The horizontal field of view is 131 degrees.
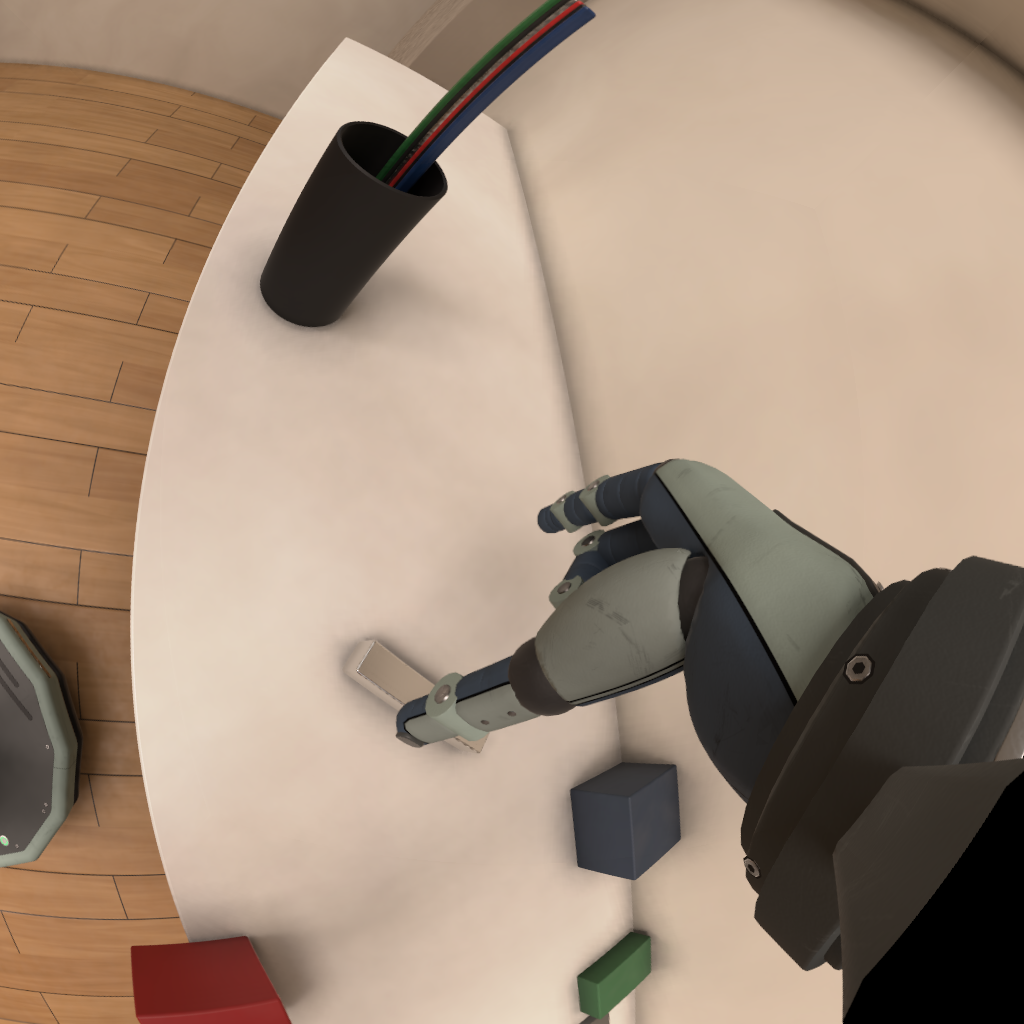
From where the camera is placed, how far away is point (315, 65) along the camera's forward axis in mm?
1158

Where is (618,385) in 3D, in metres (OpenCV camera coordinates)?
(0.108, -0.129, 0.435)

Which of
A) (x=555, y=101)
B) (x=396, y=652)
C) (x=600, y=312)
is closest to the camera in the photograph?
(x=396, y=652)

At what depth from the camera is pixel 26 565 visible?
57.8 centimetres

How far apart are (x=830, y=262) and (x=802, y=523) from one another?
230 mm

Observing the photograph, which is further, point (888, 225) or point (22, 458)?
point (22, 458)

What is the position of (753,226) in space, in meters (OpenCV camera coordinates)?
(0.233, -0.276, 0.328)

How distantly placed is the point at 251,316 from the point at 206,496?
0.427 feet

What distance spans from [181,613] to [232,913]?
167mm

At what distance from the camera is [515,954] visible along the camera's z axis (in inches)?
8.99

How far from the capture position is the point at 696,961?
0.255 metres

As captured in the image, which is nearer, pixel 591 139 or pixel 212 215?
pixel 591 139

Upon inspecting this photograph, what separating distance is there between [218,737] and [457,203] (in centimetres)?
57.3

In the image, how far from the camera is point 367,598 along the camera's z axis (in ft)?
0.848

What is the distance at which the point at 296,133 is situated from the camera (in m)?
0.306

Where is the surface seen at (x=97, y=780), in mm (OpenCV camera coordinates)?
(-924, 599, 558)

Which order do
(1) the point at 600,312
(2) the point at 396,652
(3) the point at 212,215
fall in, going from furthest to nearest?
(3) the point at 212,215
(1) the point at 600,312
(2) the point at 396,652

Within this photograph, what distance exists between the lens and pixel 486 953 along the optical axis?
21.5 centimetres

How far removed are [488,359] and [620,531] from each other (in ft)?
1.005

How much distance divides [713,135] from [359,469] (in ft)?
1.757

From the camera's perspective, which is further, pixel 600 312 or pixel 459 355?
pixel 600 312

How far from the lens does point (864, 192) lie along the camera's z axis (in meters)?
0.240

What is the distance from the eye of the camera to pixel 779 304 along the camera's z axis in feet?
1.024
